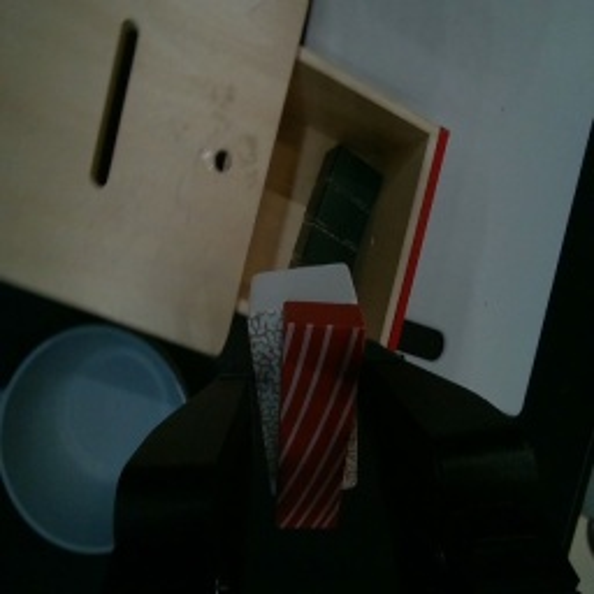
The depth of point (147, 22) is 18.0 cm.
Point (265, 38) has a depth from the camera of 19.2 cm.
From where the picture was taken, point (223, 121) is about 19.1 cm away.
Along the camera's viewing axis, point (52, 35) is 17.3 cm out.
From point (265, 38) to point (147, 22) it is 5.9 cm.
From where the picture was taken, point (177, 22) is about 18.3 cm away.
Measured from the camera, point (286, 19) is 19.3 cm away.
In the real scene, point (52, 35) and point (223, 121) are separated by 8.5 cm, point to point.
